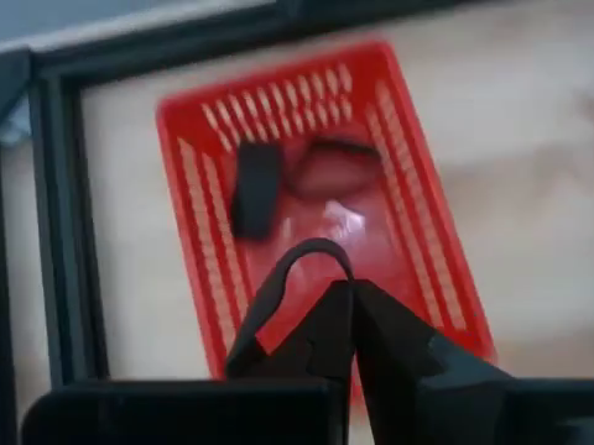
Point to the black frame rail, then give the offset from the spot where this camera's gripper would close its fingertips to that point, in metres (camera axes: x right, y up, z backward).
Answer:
(56, 223), offset (-0.150, 0.020, -0.120)

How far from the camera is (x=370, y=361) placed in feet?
0.266

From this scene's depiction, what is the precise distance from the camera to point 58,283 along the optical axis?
223 millimetres

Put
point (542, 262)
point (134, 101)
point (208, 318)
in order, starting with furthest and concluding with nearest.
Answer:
point (134, 101) → point (542, 262) → point (208, 318)

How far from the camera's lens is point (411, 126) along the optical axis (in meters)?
0.175

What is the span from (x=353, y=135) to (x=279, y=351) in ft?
0.605

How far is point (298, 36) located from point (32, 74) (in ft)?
0.511

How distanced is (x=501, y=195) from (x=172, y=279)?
194mm

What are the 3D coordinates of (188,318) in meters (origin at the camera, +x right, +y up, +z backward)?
(-0.060, -0.054, -0.227)

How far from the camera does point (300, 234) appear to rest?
0.226 m

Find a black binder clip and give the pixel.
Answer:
(291,278)

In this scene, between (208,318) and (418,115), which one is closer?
(208,318)

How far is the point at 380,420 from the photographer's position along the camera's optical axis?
76 mm

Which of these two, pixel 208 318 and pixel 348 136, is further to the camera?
pixel 348 136

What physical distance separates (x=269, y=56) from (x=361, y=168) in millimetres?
93

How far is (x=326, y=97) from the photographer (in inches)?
8.17

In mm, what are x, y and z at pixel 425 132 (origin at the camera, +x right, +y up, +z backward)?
(75, 53, -232)

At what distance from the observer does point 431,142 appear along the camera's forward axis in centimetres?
23.1

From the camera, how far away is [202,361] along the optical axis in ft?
0.729
